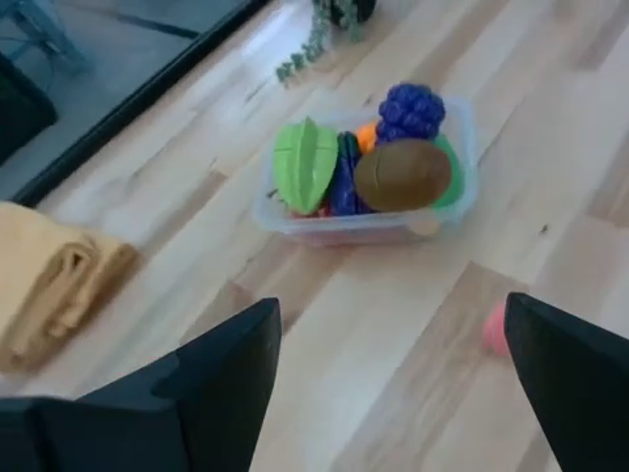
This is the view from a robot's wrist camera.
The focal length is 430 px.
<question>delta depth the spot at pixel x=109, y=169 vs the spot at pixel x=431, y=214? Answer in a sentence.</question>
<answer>That's about 10.3 in.</answer>
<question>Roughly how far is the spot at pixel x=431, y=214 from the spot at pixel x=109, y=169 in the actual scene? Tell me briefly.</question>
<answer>Best guess: 16.9 in.</answer>
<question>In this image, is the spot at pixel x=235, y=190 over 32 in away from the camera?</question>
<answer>No.</answer>
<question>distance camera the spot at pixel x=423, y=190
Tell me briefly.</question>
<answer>Close to 10.5 in.</answer>
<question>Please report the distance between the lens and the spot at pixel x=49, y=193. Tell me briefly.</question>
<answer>Approximately 22.2 in.</answer>
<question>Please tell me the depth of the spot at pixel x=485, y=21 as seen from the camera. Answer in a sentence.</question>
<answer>The depth is 18.3 in.</answer>
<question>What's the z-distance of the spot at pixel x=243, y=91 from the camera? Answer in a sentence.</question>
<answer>I'd say 21.6 in.</answer>
